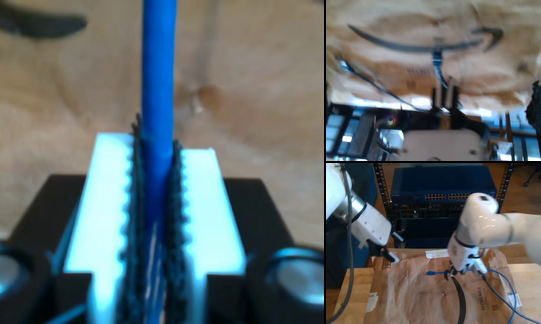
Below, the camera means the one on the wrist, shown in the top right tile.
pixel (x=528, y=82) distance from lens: 17.8 inches
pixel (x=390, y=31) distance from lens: 14.6 inches
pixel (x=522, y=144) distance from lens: 105.2 inches
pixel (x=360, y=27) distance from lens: 14.4 inches
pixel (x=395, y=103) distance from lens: 22.4 inches
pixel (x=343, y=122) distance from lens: 99.3 inches
